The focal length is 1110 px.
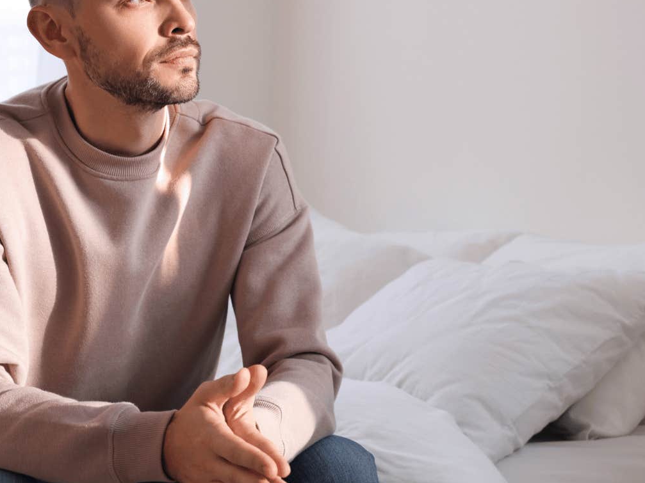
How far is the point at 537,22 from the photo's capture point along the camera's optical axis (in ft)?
7.13

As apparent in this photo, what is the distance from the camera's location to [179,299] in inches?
55.3

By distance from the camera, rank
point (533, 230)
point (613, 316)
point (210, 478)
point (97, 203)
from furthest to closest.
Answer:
point (533, 230) > point (613, 316) > point (97, 203) > point (210, 478)

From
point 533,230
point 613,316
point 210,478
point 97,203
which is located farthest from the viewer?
point 533,230

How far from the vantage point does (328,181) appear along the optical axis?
3.12 meters

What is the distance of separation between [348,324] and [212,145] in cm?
57

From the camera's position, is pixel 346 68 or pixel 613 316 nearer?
pixel 613 316

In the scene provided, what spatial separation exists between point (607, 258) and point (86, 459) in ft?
3.27

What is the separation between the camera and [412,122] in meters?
2.66

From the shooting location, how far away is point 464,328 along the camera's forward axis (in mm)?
1643

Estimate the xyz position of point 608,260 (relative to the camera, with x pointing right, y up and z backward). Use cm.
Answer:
(47, -3, -181)

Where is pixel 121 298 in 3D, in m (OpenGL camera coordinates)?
(-0.24, -0.07, -1.36)

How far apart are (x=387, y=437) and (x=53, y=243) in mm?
468

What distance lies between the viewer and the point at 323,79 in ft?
10.2

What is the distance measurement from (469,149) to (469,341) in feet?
2.90

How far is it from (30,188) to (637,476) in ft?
2.99

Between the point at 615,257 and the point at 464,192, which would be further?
the point at 464,192

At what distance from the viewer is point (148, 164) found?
4.54 feet

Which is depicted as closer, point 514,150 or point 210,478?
point 210,478

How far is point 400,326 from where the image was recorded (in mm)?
1746

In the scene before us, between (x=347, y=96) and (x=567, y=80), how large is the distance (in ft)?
3.20

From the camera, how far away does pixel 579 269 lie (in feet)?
5.67

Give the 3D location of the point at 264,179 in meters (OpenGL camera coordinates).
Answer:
(-0.08, 0.08, -1.45)
